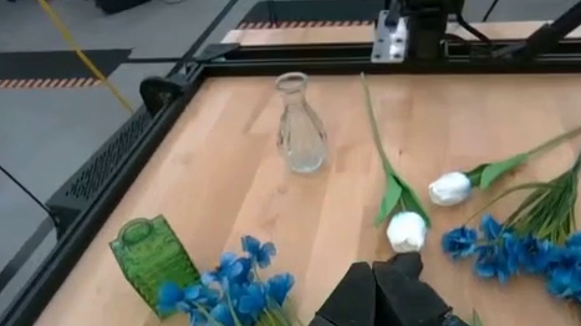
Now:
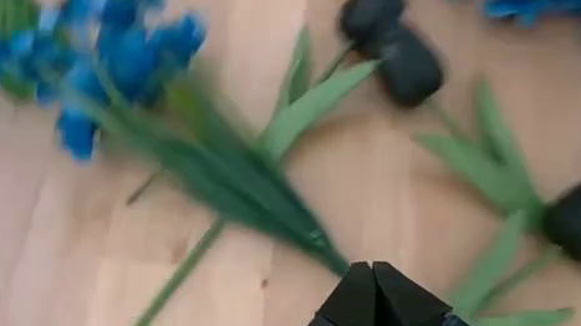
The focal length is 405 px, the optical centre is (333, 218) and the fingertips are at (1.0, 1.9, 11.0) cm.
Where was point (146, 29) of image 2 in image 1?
[261, 282]
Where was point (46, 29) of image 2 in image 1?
[205, 285]
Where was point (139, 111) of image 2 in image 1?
out of view
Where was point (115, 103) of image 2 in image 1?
out of view
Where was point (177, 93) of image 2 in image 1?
[274, 320]
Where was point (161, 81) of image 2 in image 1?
[265, 311]
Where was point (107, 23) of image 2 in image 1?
[238, 281]
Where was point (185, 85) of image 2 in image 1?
[279, 315]
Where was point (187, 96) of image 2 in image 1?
[280, 322]
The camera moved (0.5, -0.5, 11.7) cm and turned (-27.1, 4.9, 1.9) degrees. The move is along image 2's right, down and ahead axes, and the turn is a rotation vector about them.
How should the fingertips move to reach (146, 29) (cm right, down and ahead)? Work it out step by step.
Match in image 1: (261, 282)
Lens distortion: small
With the camera's turn undone = (261, 282) rotated by (27.1, -4.9, -1.9) degrees = (219, 88)
Parallax in x = 219 - 146 = 73 px
Pixels from centre = 219 - 333 = -114 px
Depth = (focal length * move right - pixels from centre * move ahead) / parallax = (405 * 0.5 - (-114) * 11.7) / 73 = (202.5 - (-1333.8)) / 73 = 1536.3 / 73 = 21.0 cm
Right of the camera = (x - centre x) * depth / focal length = (146 - 333) * 21.0 / 405 = -9.7 cm
Down from the camera = (y - centre y) * depth / focal length = (29 - 218) * 21.0 / 405 = -9.8 cm
From the fingertips = (right, down, depth) - fingertips = (-9.7, -9.8, 21.0) - (1.0, 1.9, 11.0) = (-10.7, -11.7, 10.0) cm
If I closed now, would that point be between the fingertips? no
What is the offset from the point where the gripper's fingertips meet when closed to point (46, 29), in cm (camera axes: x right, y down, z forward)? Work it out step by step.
Match in image 1: (205, 285)
Lens distortion: small
With the camera's turn undone = (205, 285) rotated by (27.1, -4.9, -1.9) degrees = (159, 93)
Parallax in x = 159 - 46 = 113 px
Pixels from centre = 159 - 333 = -174 px
Depth = (focal length * move right - pixels from centre * move ahead) / parallax = (405 * 0.5 - (-174) * 11.7) / 113 = (202.5 - (-2035.8)) / 113 = 2238.3 / 113 = 19.8 cm
Right of the camera: about -14.2 cm
Down from the camera: about -9.4 cm
From the fingertips = (right, down, depth) - fingertips = (-14.2, -9.4, 19.8) - (1.0, 1.9, 11.0) = (-15.2, -11.3, 8.8) cm
If I closed now, would that point be between the fingertips? no
